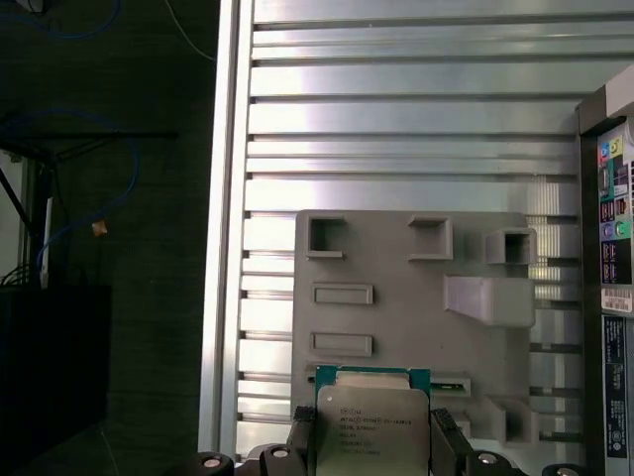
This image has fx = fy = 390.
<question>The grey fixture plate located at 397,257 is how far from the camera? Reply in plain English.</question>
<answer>14.5 in, roughly.</answer>
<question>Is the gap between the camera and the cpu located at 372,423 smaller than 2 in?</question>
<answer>No.</answer>
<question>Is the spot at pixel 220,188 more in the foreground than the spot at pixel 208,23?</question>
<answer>Yes.</answer>
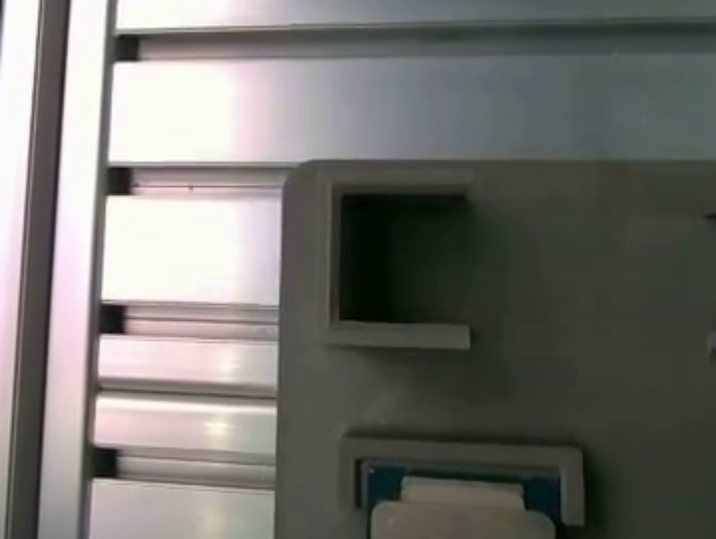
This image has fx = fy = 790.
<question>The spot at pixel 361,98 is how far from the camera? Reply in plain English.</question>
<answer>8.5 in, roughly.</answer>
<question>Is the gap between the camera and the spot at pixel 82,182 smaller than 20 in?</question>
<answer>Yes.</answer>
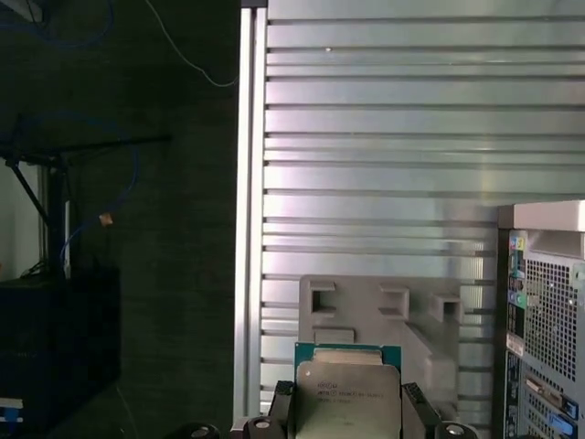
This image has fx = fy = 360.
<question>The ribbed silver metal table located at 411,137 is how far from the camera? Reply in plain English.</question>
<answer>19.4 in, roughly.</answer>
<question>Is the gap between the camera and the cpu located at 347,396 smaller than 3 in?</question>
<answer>No.</answer>
